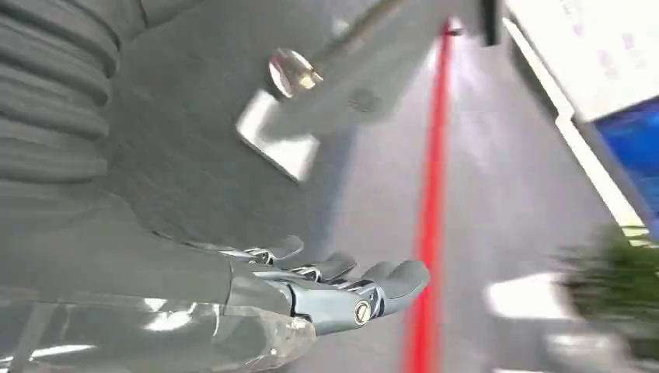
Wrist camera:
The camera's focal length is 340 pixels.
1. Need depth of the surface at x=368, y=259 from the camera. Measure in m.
1.67 metres
